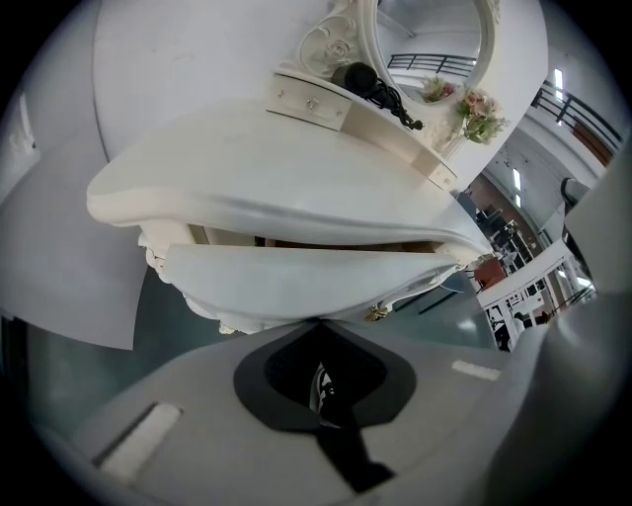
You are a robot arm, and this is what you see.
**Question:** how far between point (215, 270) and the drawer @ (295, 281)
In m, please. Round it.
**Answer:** 0.06 m.

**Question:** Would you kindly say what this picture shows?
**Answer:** A wide-angle view from a gripper shows a white vanity table with an open drawer, a mirror, and a black item with a cord on top.

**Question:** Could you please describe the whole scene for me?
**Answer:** A white, ornate vanity table stands against a pale wall, with its front drawer partly open and a mirror above it. A black item with a cord rests on its raised shelf near some pink and white flowers. Part of the gripper fills the bottom of the view, and a larger room with furniture and a dark railing can be seen on the right.

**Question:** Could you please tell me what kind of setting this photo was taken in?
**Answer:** It was taken indoors, in a large room with white walls and a greenish-grey floor.

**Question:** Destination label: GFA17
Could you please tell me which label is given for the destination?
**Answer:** The destination label is GFA17.

